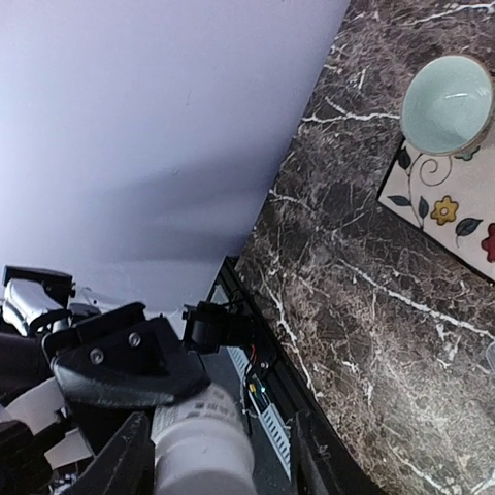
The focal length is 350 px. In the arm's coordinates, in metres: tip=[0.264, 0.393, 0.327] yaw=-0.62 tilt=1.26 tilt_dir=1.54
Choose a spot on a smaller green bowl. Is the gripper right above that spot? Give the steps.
Smaller green bowl: pixel (450, 97)
Where the gripper would land: (227, 427)
Gap right in the picture ≈ 0.043 m
Gap up in the picture ≈ 0.294 m
Picture right, in the arm's axes = (cos(yaw), sin(yaw)) = (cos(-0.62), sin(-0.62)) = (0.814, -0.581)
Picture up, in the arm's axes = (-sin(yaw), cos(yaw)) = (0.581, 0.814)
Move = gap right × picture right + gap up × picture up = 0.043 × (0.814, -0.581) + 0.294 × (0.581, 0.814) = (0.206, 0.214) m
Target = tip + move = (0.264, 0.393) + (0.206, 0.214) = (0.470, 0.607) m
Length of the move = √(0.206² + 0.214²) = 0.297 m
Lined up (within 0.02 m)? 0.297 ≥ 0.02, so no
